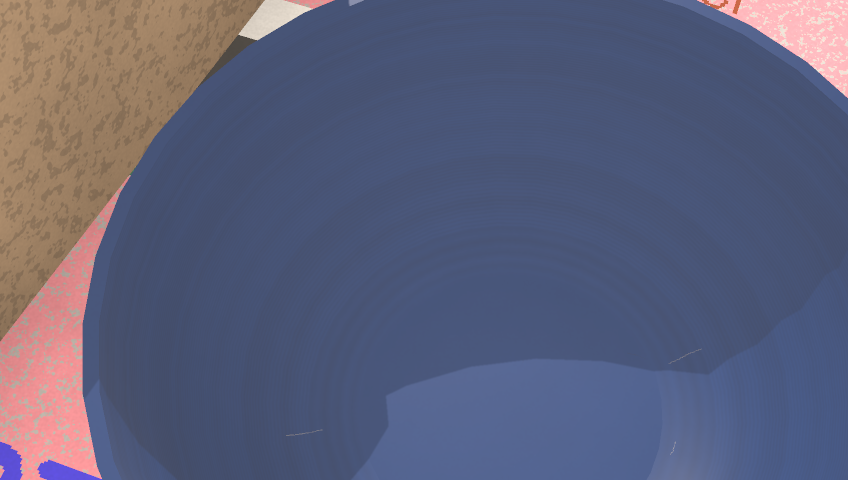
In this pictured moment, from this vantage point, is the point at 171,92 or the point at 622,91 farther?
the point at 171,92

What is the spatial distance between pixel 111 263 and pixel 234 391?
0.04 m

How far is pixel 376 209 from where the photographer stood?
30.2 centimetres

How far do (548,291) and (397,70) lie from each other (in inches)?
2.41

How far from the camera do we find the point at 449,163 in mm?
304

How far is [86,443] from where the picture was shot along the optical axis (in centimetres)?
28.9

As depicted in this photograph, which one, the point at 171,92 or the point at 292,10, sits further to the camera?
the point at 292,10

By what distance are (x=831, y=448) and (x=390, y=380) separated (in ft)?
0.31

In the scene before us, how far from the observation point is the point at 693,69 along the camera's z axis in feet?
0.93

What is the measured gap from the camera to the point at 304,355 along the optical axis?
11.42 inches

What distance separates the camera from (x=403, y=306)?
0.983ft

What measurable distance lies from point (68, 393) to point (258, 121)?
7.6cm

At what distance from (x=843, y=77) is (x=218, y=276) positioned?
168 mm

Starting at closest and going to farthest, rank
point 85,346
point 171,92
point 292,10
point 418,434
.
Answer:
point 85,346 → point 418,434 → point 171,92 → point 292,10

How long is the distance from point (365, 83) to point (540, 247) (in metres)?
0.06

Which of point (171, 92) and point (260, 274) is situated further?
point (171, 92)

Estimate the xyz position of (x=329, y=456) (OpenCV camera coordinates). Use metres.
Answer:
(-0.020, 0.047, 0.281)

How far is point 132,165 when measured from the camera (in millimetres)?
322

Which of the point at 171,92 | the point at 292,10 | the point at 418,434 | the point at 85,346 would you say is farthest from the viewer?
the point at 292,10

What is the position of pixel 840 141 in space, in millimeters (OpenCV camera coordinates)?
(85, -20, 266)

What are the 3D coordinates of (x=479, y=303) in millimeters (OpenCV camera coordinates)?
(13, 15, 300)

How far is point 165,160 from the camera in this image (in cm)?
26.2

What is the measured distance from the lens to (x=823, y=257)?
0.27 m
